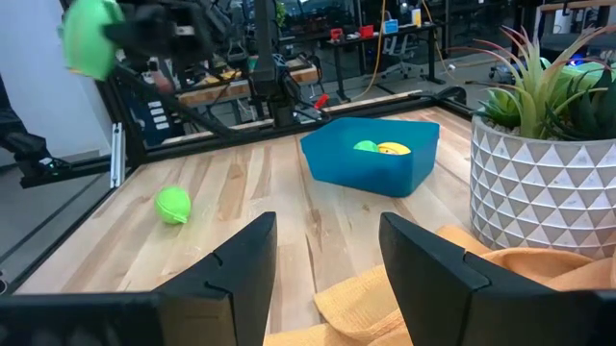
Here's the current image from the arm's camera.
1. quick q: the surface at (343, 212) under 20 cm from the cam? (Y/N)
N
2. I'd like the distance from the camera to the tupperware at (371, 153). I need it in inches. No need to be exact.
16 in
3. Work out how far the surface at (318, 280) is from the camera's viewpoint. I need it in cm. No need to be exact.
32 cm
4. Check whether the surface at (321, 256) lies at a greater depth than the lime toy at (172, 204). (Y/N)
N
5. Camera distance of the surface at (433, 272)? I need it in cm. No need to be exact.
8 cm
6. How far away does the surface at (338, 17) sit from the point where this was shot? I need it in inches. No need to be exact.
159 in
